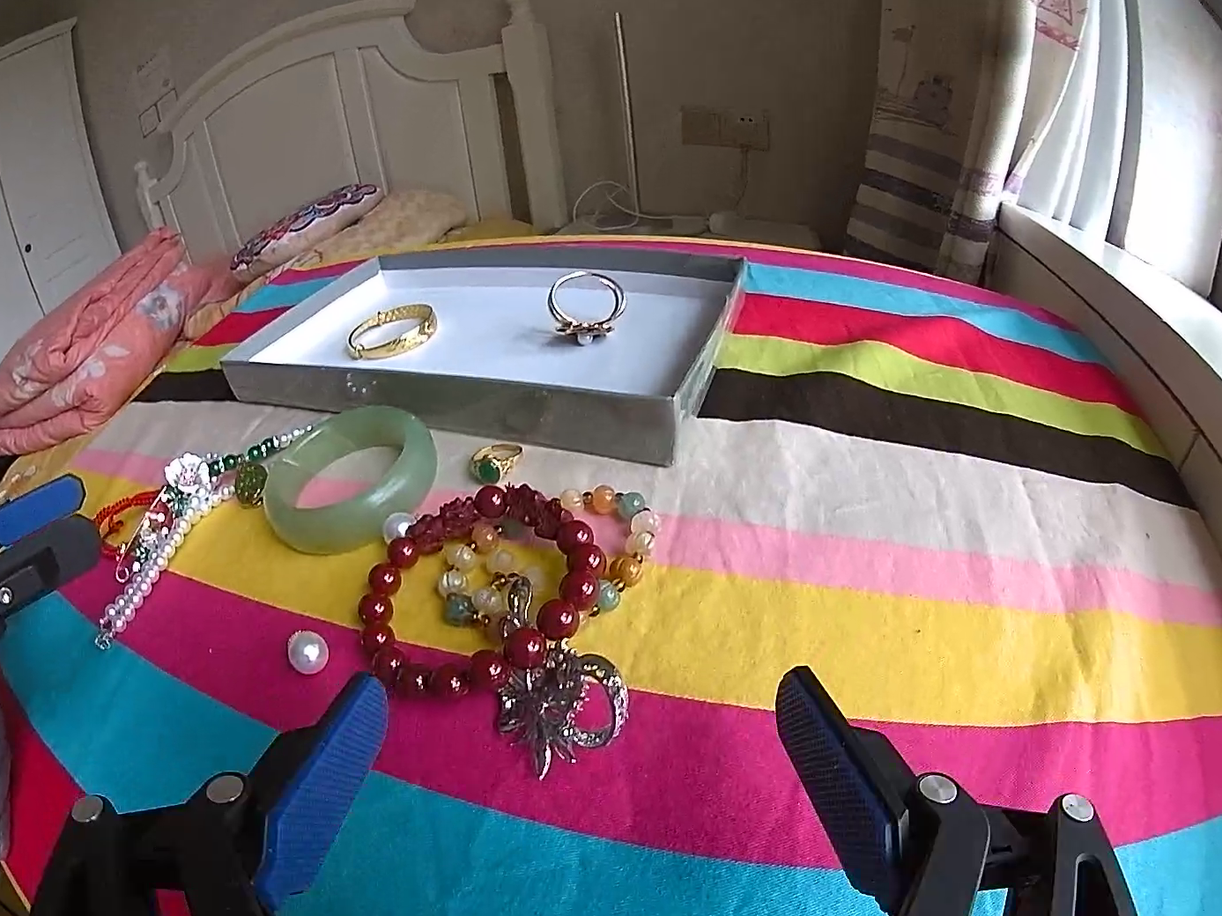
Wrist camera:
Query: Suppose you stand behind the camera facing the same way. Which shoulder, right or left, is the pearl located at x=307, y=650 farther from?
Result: right
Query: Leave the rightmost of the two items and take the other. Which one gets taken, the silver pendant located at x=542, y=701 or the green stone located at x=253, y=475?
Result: the green stone
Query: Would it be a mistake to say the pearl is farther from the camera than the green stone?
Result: yes
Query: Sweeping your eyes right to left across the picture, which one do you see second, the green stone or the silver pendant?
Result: the green stone
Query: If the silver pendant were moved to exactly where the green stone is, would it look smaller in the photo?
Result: yes
